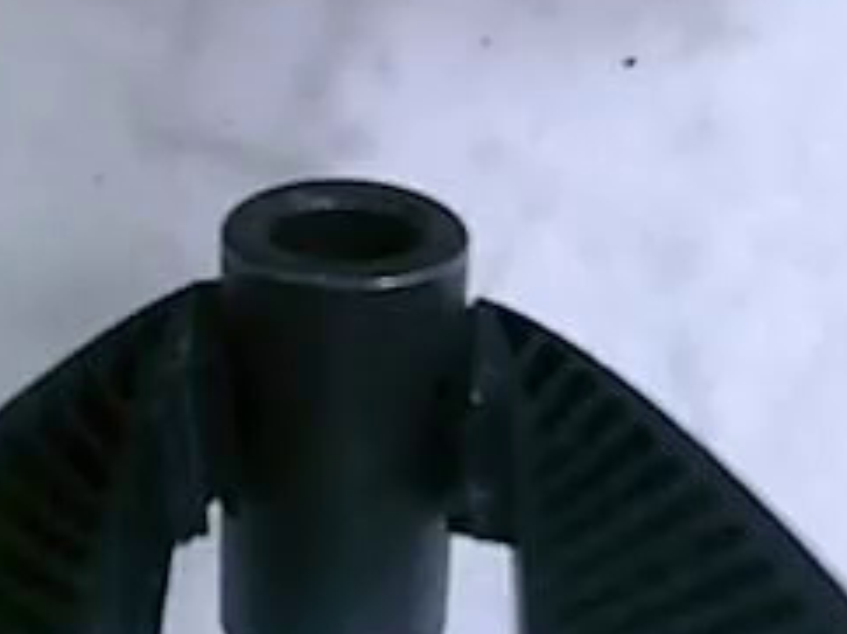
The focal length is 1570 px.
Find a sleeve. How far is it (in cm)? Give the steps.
Position in the image: (344, 471)
Edges: (225, 434), (470, 434)
Span in pixels = 470 - 225 = 245 px
Actual span: about 2.0 cm
Distance = focal length * actual span / span in pixels = 1570 * 2.0 / 245 = 12.8 cm
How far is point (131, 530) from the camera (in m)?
0.108
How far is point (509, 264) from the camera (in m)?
0.158
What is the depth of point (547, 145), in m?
0.158
